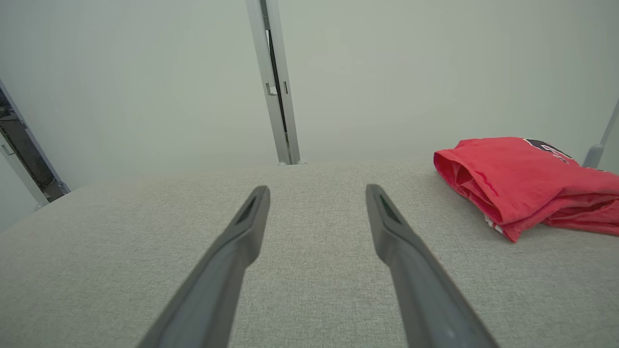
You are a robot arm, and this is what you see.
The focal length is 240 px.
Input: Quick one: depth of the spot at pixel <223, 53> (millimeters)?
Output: about 703 mm
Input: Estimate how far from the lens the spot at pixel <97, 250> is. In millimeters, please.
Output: about 324 mm
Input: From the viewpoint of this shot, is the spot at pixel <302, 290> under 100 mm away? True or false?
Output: false
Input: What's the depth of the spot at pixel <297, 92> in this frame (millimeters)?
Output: about 733 mm
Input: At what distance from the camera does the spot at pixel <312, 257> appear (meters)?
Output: about 0.273 m
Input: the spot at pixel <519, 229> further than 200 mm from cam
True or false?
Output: true
